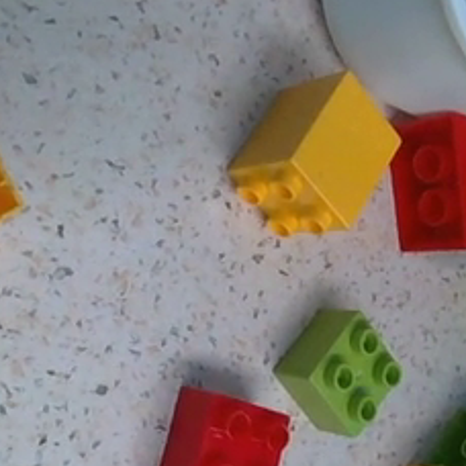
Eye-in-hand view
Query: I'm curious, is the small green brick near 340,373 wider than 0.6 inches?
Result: Yes.
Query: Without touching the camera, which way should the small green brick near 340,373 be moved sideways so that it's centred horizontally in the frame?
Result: left
